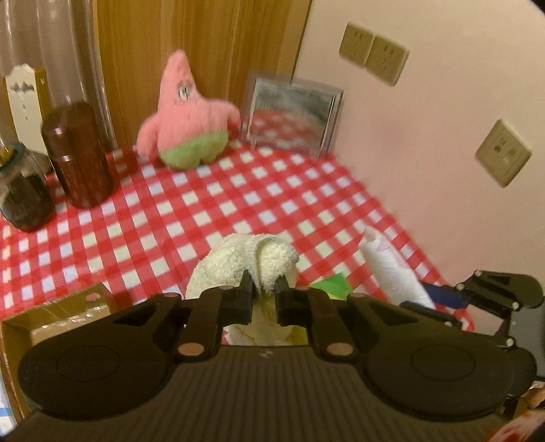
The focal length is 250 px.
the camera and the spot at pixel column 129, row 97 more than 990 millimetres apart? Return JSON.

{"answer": false}

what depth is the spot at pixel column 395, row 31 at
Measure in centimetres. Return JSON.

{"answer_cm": 35}

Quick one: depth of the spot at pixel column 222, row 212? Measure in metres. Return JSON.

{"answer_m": 0.47}

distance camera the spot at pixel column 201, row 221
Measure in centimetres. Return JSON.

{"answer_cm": 45}

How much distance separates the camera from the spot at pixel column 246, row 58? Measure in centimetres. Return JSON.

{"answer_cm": 54}

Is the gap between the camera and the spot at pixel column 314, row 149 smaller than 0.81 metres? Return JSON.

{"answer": true}

